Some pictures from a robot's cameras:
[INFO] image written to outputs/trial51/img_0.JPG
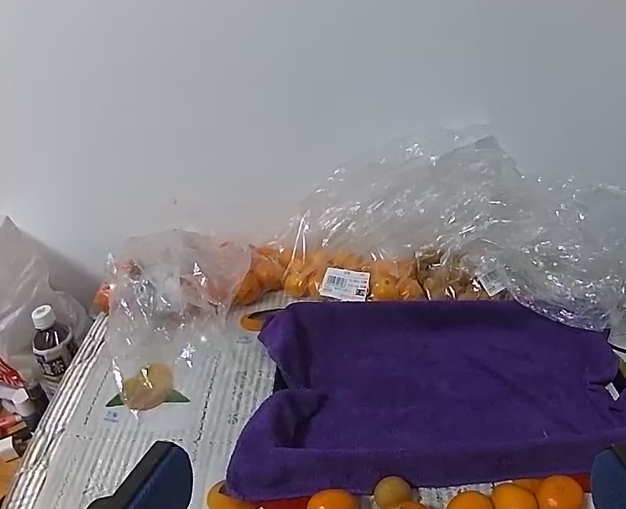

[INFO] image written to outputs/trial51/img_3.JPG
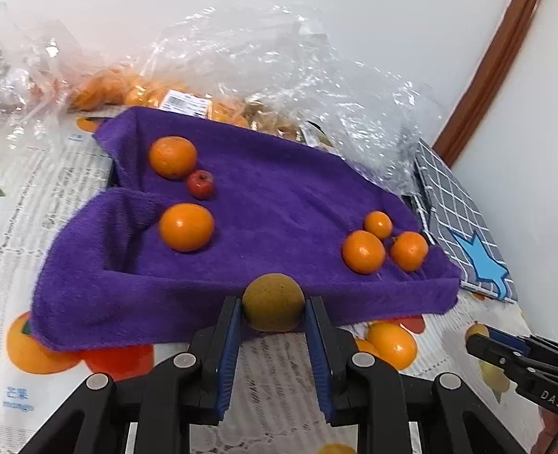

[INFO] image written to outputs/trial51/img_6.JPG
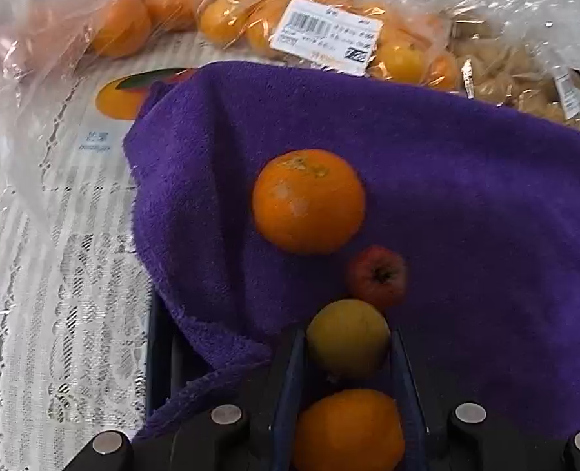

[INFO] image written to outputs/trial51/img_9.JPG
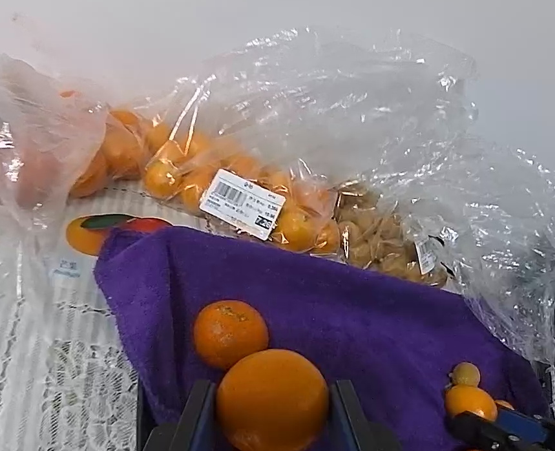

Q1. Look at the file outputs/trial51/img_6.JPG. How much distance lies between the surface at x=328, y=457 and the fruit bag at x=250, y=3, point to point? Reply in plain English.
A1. The surface at x=328, y=457 and the fruit bag at x=250, y=3 are 23.2 centimetres apart.

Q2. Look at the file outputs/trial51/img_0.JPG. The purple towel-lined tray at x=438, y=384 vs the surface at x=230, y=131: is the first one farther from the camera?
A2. No.

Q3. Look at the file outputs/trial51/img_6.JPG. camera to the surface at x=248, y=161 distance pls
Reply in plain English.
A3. The scene depth at the surface at x=248, y=161 is 16.6 centimetres.

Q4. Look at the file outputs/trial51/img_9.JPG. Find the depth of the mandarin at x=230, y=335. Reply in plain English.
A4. The mandarin at x=230, y=335 sits 20.1 centimetres from the camera.

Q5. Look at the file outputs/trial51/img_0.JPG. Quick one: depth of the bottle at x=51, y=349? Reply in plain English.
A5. The bottle at x=51, y=349 is at a depth of 53.5 centimetres.

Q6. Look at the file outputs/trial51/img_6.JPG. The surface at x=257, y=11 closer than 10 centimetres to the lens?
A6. No.

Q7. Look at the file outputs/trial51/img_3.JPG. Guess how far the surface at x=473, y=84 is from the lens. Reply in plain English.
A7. The image puts the surface at x=473, y=84 at a depth of 56.5 centimetres.

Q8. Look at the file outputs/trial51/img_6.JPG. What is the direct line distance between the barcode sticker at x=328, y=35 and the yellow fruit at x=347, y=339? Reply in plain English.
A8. The estimated distance from the yellow fruit at x=347, y=339 to the barcode sticker at x=328, y=35 is 17.3 centimetres.

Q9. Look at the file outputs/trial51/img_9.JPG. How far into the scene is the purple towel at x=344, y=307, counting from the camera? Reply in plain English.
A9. The camera is separated from the purple towel at x=344, y=307 by 28.4 centimetres.

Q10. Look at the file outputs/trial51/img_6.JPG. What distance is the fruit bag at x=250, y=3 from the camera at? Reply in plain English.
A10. From the look of it, the fruit bag at x=250, y=3 is 20.9 centimetres from the camera.

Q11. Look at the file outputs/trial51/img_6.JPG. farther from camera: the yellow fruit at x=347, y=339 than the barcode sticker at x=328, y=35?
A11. No.

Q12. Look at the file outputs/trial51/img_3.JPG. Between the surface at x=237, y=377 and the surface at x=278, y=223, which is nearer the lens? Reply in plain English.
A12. Of the surface at x=278, y=223 and the surface at x=237, y=377, the shallower in depth is the surface at x=237, y=377.

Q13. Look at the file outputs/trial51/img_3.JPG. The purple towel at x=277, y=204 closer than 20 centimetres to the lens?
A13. No.

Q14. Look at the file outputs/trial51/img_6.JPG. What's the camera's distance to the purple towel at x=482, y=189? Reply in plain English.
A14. The estimated depth of the purple towel at x=482, y=189 from the camera is 19.0 centimetres.

